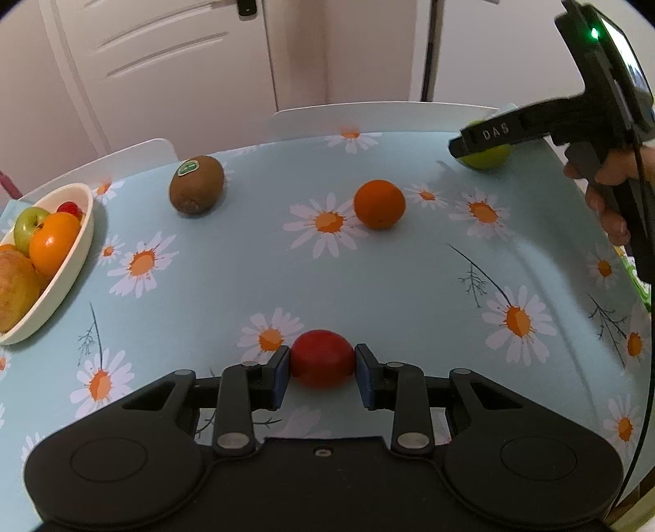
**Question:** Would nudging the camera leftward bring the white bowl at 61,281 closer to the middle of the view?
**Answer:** Yes.

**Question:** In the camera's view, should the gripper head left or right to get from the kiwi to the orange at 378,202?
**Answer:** Right.

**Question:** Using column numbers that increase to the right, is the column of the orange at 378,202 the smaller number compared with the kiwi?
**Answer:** No.

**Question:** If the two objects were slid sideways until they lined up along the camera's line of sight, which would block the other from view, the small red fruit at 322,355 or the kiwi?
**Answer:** The small red fruit.

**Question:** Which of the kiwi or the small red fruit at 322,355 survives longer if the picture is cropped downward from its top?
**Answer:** The small red fruit.

